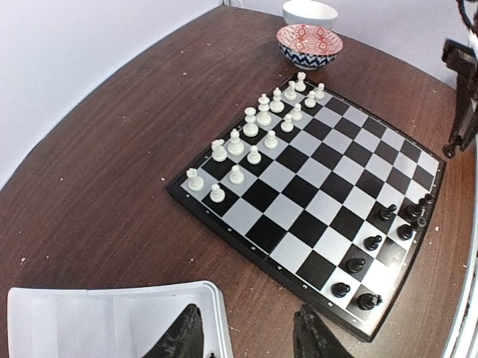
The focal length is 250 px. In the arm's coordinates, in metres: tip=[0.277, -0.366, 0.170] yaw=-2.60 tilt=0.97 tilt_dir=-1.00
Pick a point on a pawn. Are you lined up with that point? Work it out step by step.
Pawn: at (255, 156)
Spot straight below the gripper: (253, 321)
Error right in the picture ~ 0.002 m
Error up in the picture ~ 0.181 m
Picture right, in the arm's axes = (cos(yaw), sin(yaw)) = (cos(-2.60), sin(-2.60)) = (-0.857, -0.516)
Picture up, in the arm's axes = (-sin(yaw), cos(yaw)) = (0.516, -0.857)
Move = error right * picture right + error up * picture up = 0.002 * (-0.857, -0.516) + 0.181 * (0.516, -0.857) = (0.092, -0.156) m
Target = tip + move = (0.277, -0.366) + (0.092, -0.156) = (0.369, -0.522) m
Length of the move = sqrt(0.092**2 + (-0.156)**2) = 0.181 m
Lined up (within 0.02 m)? 0.181 >= 0.02, so no
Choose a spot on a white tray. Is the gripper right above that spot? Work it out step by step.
White tray: at (62, 324)
Spot straight below the gripper: (253, 321)
Error right in the picture ~ -0.213 m
Error up in the picture ~ -0.032 m
Picture right, in the arm's axes = (cos(yaw), sin(yaw)) = (cos(-2.60), sin(-2.60)) = (-0.857, -0.516)
Picture up, in the arm's axes = (-sin(yaw), cos(yaw)) = (0.516, -0.857)
Move = error right * picture right + error up * picture up = -0.213 * (-0.857, -0.516) + (-0.032) * (0.516, -0.857) = (0.166, 0.137) m
Target = tip + move = (0.277, -0.366) + (0.166, 0.137) = (0.443, -0.229) m
Length of the move = sqrt(0.166**2 + 0.137**2) = 0.215 m
Lined up (within 0.02 m)? 0.215 >= 0.02, so no
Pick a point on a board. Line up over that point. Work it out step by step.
Board: at (301, 215)
Spot straight below the gripper: (253, 321)
Error right in the picture ~ 0.051 m
Error up in the picture ~ 0.108 m
Picture right, in the arm's axes = (cos(yaw), sin(yaw)) = (cos(-2.60), sin(-2.60)) = (-0.857, -0.516)
Picture up, in the arm's axes = (-sin(yaw), cos(yaw)) = (0.516, -0.857)
Move = error right * picture right + error up * picture up = 0.051 * (-0.857, -0.516) + 0.108 * (0.516, -0.857) = (0.012, -0.119) m
Target = tip + move = (0.277, -0.366) + (0.012, -0.119) = (0.289, -0.485) m
Length of the move = sqrt(0.012**2 + (-0.119)**2) = 0.120 m
Lined up to begin with (within 0.02 m)? 0.120 >= 0.02, so no
